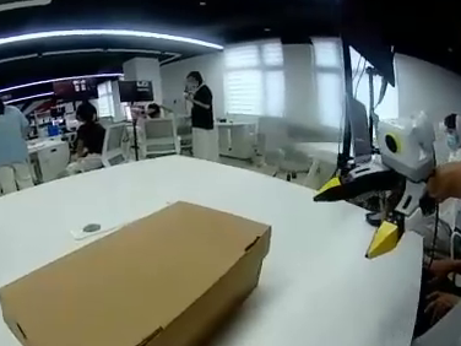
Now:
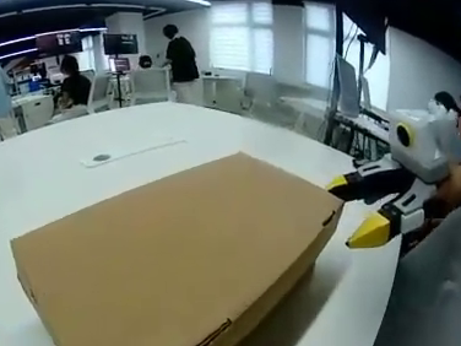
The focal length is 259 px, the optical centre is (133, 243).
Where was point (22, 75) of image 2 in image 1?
[43, 118]
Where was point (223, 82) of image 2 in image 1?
[237, 129]
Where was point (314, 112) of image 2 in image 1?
[327, 156]
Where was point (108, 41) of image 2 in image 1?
[123, 88]
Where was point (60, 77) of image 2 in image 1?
[76, 124]
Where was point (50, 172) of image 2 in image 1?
[39, 241]
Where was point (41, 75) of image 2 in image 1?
[61, 119]
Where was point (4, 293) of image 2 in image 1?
out of view
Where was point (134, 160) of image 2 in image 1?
hidden
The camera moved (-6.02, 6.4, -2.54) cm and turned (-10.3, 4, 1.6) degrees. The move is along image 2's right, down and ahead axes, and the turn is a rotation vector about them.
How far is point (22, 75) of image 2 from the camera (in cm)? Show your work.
In image 1: (43, 118)
Lens distortion: too large to triangulate
Depth ≈ 459.6 cm
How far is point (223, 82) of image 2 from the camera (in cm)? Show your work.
In image 1: (237, 129)
Lens distortion: too large to triangulate
Depth ≈ 376.2 cm
